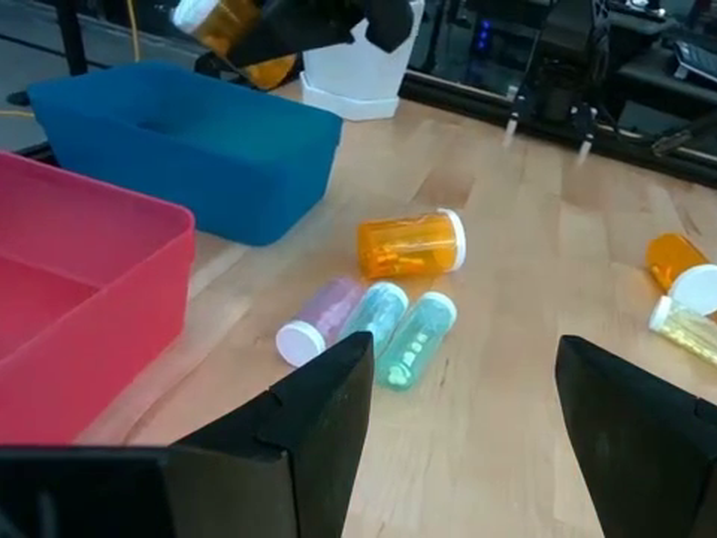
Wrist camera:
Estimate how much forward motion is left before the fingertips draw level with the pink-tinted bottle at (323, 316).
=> 0.150 m
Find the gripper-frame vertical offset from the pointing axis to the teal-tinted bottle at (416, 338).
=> 0.075 m down
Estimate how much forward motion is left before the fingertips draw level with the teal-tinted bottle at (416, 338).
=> 0.154 m
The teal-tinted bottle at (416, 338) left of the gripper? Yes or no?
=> yes
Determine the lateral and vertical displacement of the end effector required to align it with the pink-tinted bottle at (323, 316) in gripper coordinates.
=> 0.066 m left, then 0.059 m down
